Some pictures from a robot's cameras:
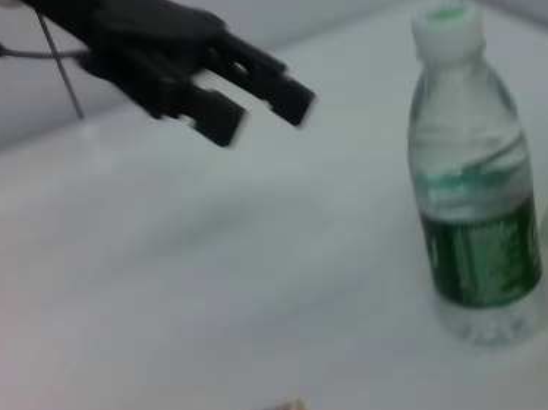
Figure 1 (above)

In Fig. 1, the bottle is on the right.
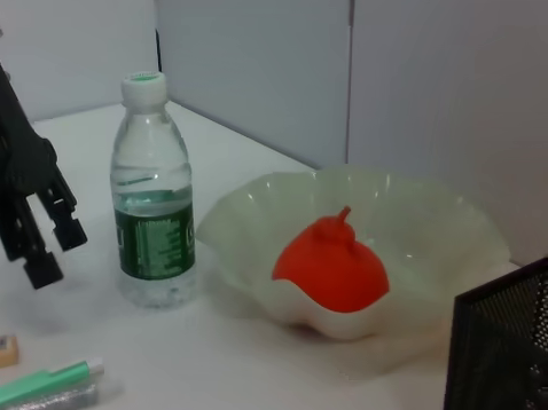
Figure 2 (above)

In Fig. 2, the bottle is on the left.
